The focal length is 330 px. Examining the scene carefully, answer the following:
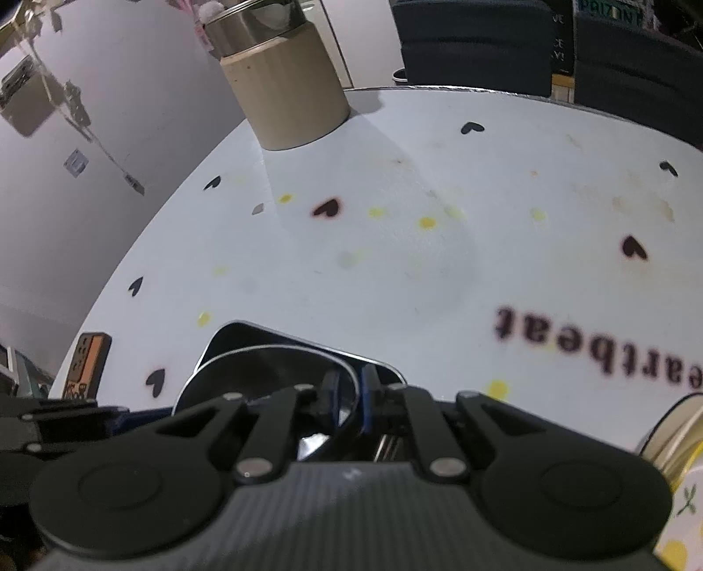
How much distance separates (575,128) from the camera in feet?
0.94

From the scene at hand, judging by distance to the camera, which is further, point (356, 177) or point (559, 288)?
point (356, 177)

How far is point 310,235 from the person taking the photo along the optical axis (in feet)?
0.99

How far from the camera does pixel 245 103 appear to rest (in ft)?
1.17

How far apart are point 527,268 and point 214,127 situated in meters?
1.00

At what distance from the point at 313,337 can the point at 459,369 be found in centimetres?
10.9

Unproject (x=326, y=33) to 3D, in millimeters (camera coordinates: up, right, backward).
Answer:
(1751, -164, -1628)

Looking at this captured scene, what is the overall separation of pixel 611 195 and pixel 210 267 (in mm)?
416

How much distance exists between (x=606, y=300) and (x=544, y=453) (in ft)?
0.66

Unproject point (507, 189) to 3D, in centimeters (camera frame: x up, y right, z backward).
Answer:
(10.1, 14.4, -26.5)

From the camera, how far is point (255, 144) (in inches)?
17.72

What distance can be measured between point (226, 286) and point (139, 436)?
25.7 cm

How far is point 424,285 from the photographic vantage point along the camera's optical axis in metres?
0.24

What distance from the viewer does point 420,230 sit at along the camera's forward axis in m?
0.27

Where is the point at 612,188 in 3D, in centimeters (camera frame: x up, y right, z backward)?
(10.8, 25.6, -23.0)

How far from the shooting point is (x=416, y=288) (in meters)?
0.24

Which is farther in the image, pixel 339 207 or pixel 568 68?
pixel 568 68

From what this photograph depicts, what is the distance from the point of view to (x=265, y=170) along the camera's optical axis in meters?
0.39

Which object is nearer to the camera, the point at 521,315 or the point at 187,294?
the point at 521,315

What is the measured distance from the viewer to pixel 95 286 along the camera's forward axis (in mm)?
680

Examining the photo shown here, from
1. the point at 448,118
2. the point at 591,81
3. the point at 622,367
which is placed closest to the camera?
the point at 622,367

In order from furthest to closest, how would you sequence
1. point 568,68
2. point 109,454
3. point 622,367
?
point 568,68
point 622,367
point 109,454

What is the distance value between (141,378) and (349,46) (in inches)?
87.57
